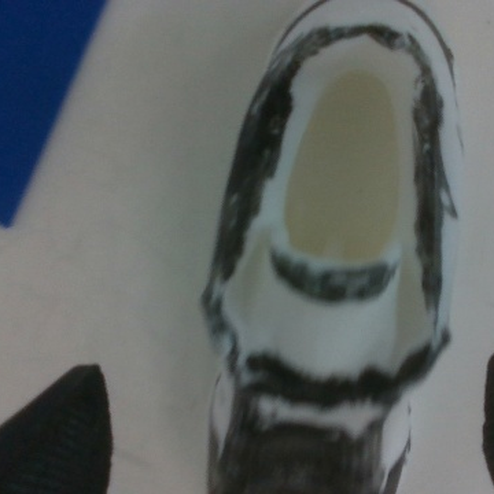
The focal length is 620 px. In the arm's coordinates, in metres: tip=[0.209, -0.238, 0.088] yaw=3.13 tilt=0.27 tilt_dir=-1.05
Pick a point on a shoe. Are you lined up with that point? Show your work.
Shoe: at (336, 261)
Going straight down, the gripper lands at: (310, 386)
Gap right in the picture ≈ 0.006 m
Gap up in the picture ≈ 0.025 m
Picture right, in the arm's axes = (cos(yaw), sin(yaw)) = (cos(3.13), sin(3.13)) = (-1.000, 0.012)
Picture up, in the arm's axes = (-sin(yaw), cos(yaw)) = (-0.012, -1.000)
Move = gap right * picture right + gap up * picture up = 0.006 * (-1.000, 0.012) + 0.025 * (-0.012, -1.000) = (-0.006, -0.025) m
Goal = tip + move = (0.209, -0.238) + (-0.006, -0.025) = (0.203, -0.263) m
Length of the move = sqrt((-0.006)^2 + (-0.025)^2) = 0.026 m
Lined up (within 0.02 m)? 0.026 >= 0.02, so no
